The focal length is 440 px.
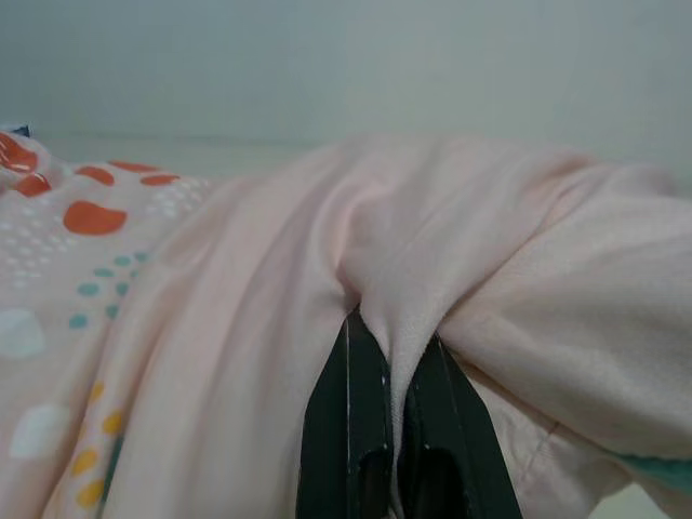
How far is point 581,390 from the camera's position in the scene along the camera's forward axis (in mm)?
82

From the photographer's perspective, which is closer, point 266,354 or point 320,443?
point 320,443

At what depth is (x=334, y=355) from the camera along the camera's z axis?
84mm

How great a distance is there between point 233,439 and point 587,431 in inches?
2.91

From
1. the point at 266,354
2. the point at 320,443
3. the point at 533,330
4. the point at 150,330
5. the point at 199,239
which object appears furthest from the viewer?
the point at 199,239

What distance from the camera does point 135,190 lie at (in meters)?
0.204

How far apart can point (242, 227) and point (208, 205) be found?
0.105 feet

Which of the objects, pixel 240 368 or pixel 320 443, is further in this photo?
pixel 240 368

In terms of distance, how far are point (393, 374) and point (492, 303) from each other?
0.095 feet

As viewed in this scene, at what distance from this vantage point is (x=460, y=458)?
0.218 ft

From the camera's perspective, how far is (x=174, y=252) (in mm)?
159

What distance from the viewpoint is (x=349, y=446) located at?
0.220 feet

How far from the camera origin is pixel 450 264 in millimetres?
94

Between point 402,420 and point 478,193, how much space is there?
67 mm

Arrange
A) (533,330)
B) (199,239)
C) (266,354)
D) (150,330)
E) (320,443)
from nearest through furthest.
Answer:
(320,443), (533,330), (266,354), (150,330), (199,239)

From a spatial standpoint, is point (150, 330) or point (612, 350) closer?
point (612, 350)

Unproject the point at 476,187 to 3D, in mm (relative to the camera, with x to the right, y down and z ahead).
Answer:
(36, -18, 120)

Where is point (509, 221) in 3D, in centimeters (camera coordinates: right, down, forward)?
(4.1, -0.8, 10.8)

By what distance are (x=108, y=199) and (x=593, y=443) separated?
198mm

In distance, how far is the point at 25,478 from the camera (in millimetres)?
108

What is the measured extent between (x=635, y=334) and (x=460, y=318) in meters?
0.032

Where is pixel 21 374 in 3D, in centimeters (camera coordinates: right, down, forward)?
(-9.0, 3.4, 12.3)

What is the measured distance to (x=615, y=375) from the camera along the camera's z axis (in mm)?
81
